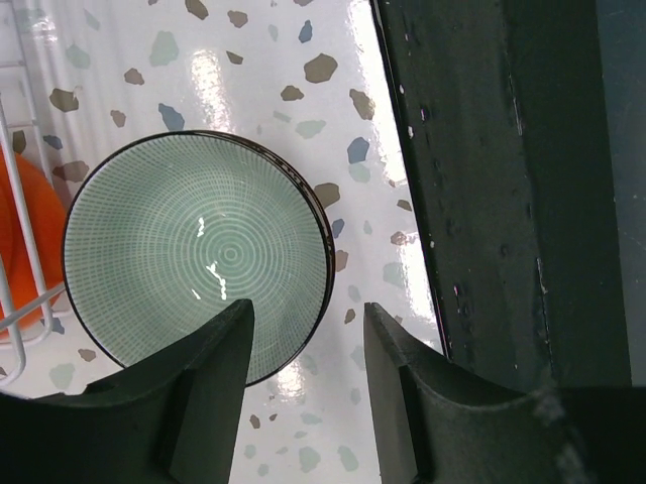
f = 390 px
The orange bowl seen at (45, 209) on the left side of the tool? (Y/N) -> Y
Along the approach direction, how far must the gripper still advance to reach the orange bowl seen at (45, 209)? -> 66 millimetres forward.
